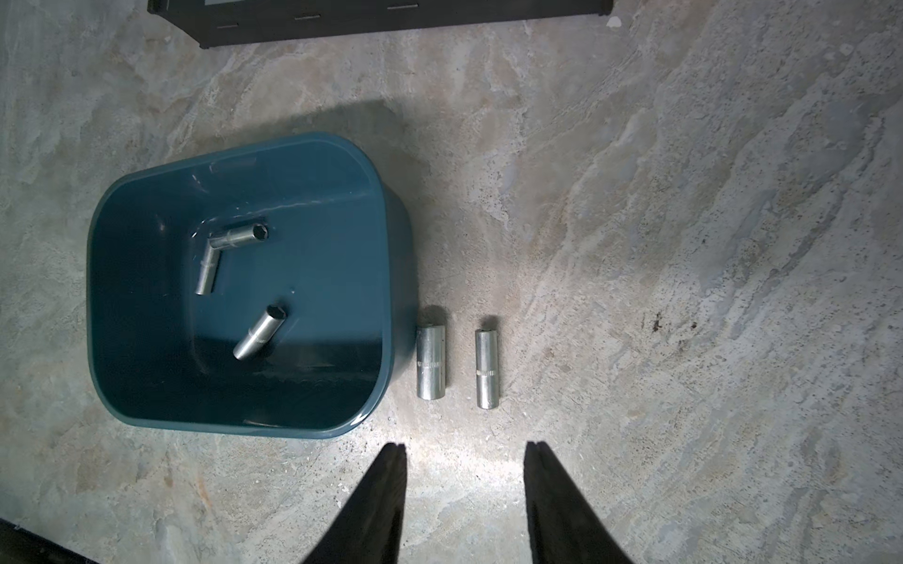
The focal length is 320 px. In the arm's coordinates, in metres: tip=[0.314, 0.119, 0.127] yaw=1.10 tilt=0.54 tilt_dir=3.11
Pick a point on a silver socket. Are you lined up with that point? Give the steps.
Silver socket: at (431, 335)
Spot straight below the gripper: (504, 363)
Error right in the image ≈ -0.047 m
Error up in the image ≈ 0.018 m
Image right, in the arm's axes = (cos(yaw), sin(yaw)) = (cos(1.10), sin(1.10)) = (0.454, 0.891)
Image up, in the arm's axes = (-sin(yaw), cos(yaw)) = (-0.891, 0.454)
Move = error right · image right + error up · image up = -0.047 · (0.454, 0.891) + 0.018 · (-0.891, 0.454) = (-0.037, -0.034) m
Goal = tip + move = (0.314, 0.119) + (-0.037, -0.034) = (0.277, 0.085) m
Distance to move = √((-0.037)² + (-0.034)²) = 0.050 m
Lined up (within 0.02 m)? 0.050 ≥ 0.02, so no
